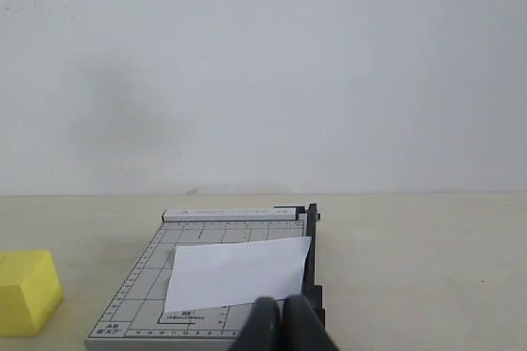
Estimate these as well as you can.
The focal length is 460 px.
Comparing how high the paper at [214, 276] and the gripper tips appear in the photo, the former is higher.
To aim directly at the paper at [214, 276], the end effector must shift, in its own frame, down.
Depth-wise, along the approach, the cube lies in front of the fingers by 281 mm.
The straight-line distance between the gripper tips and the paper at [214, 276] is 341 mm.
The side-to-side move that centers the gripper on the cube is 237 mm left.
